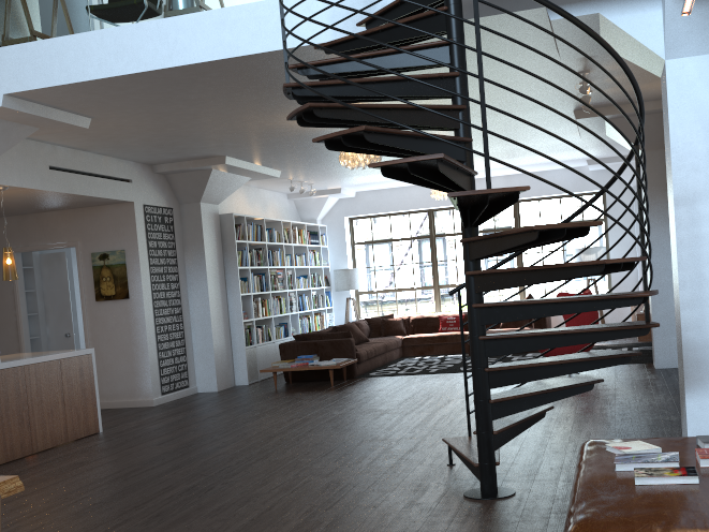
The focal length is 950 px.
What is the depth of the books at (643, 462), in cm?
384.6
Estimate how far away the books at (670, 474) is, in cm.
357.7
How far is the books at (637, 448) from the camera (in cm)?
416.6
